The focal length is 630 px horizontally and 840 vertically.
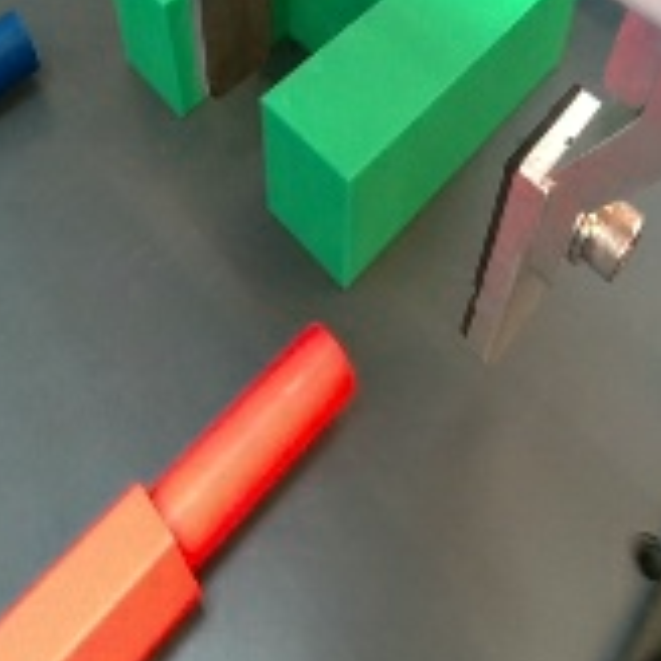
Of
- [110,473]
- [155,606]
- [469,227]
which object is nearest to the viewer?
[155,606]

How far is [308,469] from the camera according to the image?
0.142 m

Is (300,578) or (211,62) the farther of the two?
(211,62)

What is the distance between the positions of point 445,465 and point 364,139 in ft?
0.192

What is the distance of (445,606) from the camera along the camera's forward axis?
5.10 inches

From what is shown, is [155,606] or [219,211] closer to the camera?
[155,606]

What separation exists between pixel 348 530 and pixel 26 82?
0.149 m

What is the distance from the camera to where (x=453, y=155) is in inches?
6.90

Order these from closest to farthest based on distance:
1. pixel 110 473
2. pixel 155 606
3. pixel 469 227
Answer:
pixel 155 606 → pixel 110 473 → pixel 469 227

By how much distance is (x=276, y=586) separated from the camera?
0.427 feet

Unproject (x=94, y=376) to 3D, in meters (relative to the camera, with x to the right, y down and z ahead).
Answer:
(-0.057, 0.008, 0.151)

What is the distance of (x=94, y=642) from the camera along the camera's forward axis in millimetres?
107

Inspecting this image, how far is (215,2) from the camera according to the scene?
152 millimetres

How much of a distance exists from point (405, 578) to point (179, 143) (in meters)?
0.114

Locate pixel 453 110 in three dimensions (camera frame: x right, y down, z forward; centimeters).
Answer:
(3.2, -4.3, 16.2)

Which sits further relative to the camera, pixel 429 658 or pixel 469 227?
pixel 469 227

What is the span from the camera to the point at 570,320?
0.528 feet

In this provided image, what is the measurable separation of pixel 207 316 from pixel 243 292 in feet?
0.035

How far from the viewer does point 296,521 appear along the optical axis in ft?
0.448

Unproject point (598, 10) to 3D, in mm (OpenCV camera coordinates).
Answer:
(93, -84, 219)

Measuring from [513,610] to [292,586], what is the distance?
0.148 ft

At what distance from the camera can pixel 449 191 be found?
17.9 centimetres

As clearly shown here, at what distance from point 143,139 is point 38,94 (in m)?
0.039
